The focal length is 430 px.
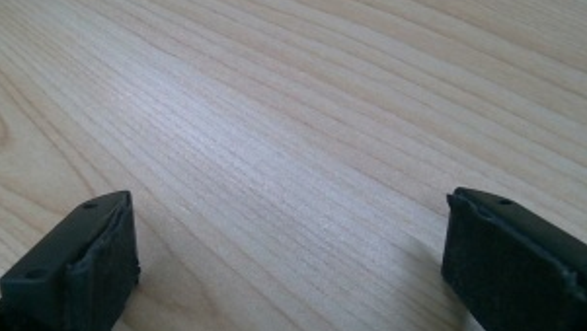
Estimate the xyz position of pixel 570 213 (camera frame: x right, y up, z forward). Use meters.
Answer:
(0.074, -0.013, 0.119)

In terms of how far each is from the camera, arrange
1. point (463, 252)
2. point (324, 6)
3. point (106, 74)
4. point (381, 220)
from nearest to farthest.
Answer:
1. point (463, 252)
2. point (381, 220)
3. point (106, 74)
4. point (324, 6)

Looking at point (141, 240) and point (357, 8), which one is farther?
point (357, 8)

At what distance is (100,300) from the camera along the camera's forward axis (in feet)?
0.216

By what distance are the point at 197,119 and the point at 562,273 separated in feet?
0.319

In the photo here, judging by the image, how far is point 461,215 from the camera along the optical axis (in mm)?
86

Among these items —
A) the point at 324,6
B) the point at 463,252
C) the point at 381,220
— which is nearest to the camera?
the point at 463,252

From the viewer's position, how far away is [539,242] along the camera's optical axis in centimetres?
7.0

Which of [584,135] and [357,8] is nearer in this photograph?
[584,135]

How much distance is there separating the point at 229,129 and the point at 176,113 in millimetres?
17

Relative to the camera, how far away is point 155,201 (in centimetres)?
11.2

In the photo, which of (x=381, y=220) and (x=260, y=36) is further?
(x=260, y=36)

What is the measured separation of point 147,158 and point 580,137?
0.128 metres

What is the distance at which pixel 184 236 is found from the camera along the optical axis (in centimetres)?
10.7

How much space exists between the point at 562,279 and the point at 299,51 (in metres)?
0.105

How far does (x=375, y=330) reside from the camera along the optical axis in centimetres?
9.9

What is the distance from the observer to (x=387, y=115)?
0.133 meters

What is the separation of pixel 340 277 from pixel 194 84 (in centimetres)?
7.5

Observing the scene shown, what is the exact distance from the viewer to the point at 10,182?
0.111 m

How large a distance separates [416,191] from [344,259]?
1.15 inches

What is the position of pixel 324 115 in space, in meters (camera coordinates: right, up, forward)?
(0.009, 0.015, 0.131)

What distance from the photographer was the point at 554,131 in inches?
5.29

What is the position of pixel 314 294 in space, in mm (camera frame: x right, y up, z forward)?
(5, -31, 102)
